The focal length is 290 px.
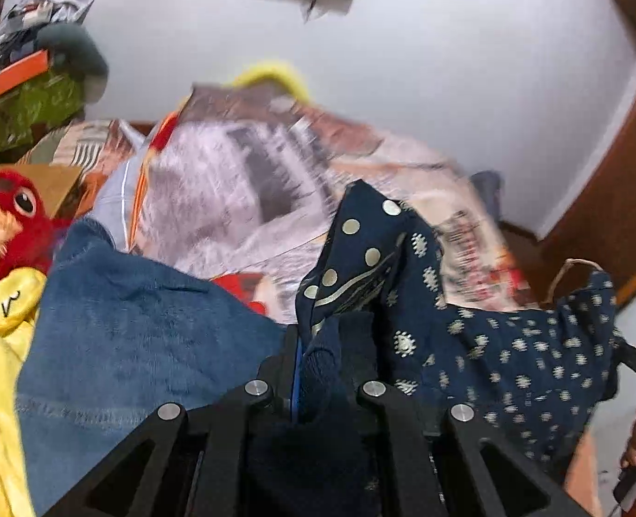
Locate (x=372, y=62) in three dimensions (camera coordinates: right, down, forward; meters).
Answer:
(0.235, -0.851, 1.010)

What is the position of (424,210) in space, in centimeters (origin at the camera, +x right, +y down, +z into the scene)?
(18.4, -8.3, 46.4)

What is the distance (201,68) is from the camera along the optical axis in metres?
0.984

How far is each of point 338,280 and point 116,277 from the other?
0.186 metres

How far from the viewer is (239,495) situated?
0.042m

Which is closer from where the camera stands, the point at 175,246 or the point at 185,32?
the point at 175,246

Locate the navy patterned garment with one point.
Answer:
(502,361)

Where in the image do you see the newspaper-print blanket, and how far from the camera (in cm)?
(242, 194), 38.2 cm

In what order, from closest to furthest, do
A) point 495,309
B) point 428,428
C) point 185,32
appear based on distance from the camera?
point 428,428 → point 495,309 → point 185,32

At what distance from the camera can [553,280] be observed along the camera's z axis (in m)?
1.521

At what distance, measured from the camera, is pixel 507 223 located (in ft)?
5.619

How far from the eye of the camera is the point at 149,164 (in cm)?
32.3

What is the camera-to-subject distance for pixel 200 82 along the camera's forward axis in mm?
1035

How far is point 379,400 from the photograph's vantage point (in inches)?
2.86

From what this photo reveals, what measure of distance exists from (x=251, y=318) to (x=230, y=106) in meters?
0.380

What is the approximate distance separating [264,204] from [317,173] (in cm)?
11.9

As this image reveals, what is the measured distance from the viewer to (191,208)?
0.347 m

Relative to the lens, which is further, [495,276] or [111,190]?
[495,276]

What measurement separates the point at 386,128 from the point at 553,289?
156.8 centimetres
